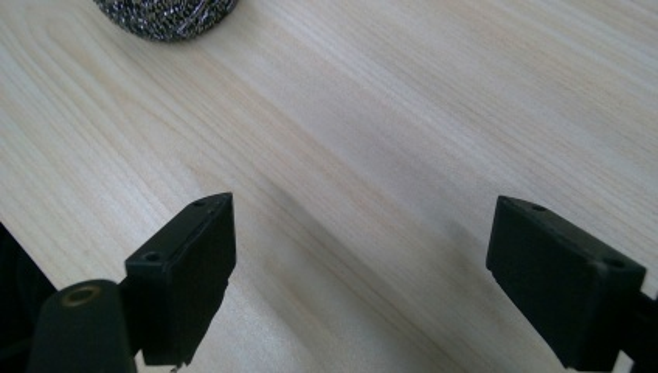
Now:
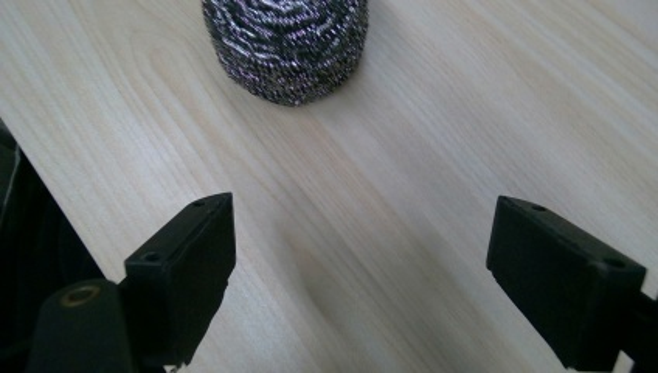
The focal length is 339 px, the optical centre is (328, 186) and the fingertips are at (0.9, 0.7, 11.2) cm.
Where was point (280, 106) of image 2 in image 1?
[169, 46]
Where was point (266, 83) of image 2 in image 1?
[147, 17]
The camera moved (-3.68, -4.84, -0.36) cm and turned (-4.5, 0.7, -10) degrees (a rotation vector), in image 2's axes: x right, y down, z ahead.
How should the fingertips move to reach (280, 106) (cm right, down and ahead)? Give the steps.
In image 1: (169, 46)
Lens distortion: small
Without the rotation = (169, 46) rotated by (4.5, -0.7, 10) degrees = (188, -15)
Parallax in y = -15 - 106 = -121 px
Pixels from centre = -15 - 186 = -201 px
Depth = (focal length · move down - pixels from centre · move ahead) / parallax = (339 · (-4.84) - (-201) · (-0.36)) / (-121) = (-1640.76 - 72.36) / (-121) = -1713.12 / (-121) = 14.2 cm
Right of the camera = (x - centre x) · depth / focal length = (280 - 328) · 14.2 / 339 = -2.0 cm
Down from the camera = (y - centre y) · depth / focal length = (106 - 186) · 14.2 / 339 = -3.4 cm
Offset = (right, down, depth) - fingertips = (-2.0, -3.4, 14.2) - (0.9, 0.7, 11.2) = (-2.9, -4.1, 3.0) cm
Would closing now pinch that exact spot? no
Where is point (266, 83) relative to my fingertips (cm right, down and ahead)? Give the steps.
In image 1: (147, 17)
Lens distortion: small
Without the rotation = (147, 17) rotated by (4.5, -0.7, 10) degrees = (169, -50)
Parallax in y = -50 - 83 = -133 px
Pixels from centre = -50 - 186 = -236 px
Depth = (focal length · move down - pixels from centre · move ahead) / parallax = (339 · (-4.84) - (-236) · (-0.36)) / (-133) = (-1640.76 - 84.96) / (-133) = -1725.72 / (-133) = 13.0 cm
Right of the camera = (x - centre x) · depth / focal length = (266 - 328) · 13.0 / 339 = -2.4 cm
Down from the camera = (y - centre y) · depth / focal length = (83 - 186) · 13.0 / 339 = -3.9 cm
Offset = (right, down, depth) - fingertips = (-2.4, -3.9, 13.0) - (0.9, 0.7, 11.2) = (-3.3, -4.6, 1.8) cm
Would closing now pinch that exact spot? no
